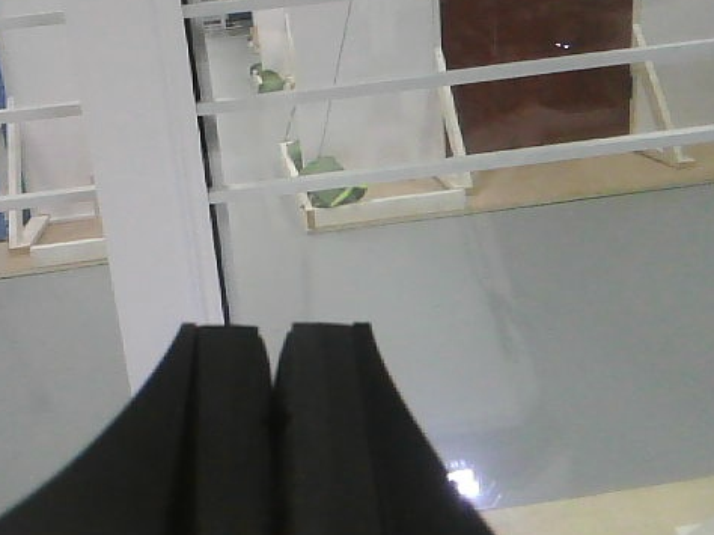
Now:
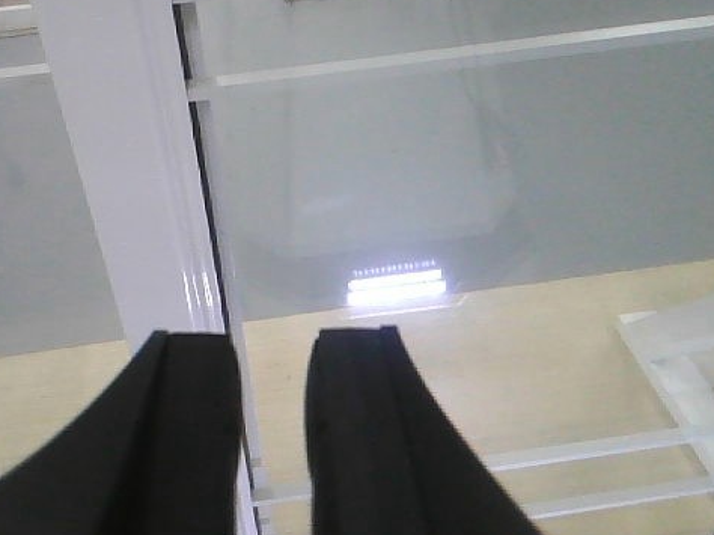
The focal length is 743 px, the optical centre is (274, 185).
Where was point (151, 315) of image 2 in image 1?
hidden
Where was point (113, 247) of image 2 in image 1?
[135, 358]
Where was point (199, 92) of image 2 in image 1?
[219, 202]
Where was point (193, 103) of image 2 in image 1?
[213, 213]
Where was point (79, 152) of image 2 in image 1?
[110, 256]
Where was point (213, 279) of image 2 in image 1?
hidden
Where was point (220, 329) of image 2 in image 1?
hidden
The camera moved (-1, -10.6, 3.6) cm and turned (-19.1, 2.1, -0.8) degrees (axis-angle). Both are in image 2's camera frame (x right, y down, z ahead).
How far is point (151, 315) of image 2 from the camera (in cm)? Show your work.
In image 1: hidden, so can't triangulate
Estimated depth ≈ 57.6 cm
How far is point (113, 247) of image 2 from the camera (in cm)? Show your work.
In image 1: (135, 358)
Lens distortion: small
Corrected for the turn = (135, 358) rotated by (19.1, -2.1, 0.8) degrees = (109, 105)
Parallax in y = 105 - 247 = -142 px
Pixels from centre = 105 - 185 = -80 px
Depth = (focal length * move down - pixels from centre * move ahead) / parallax = (743 * (-10.6) - (-80) * 3.6) / (-142) = (-7875.8 - (-288)) / (-142) = -7587.8 / (-142) = 53.4 cm
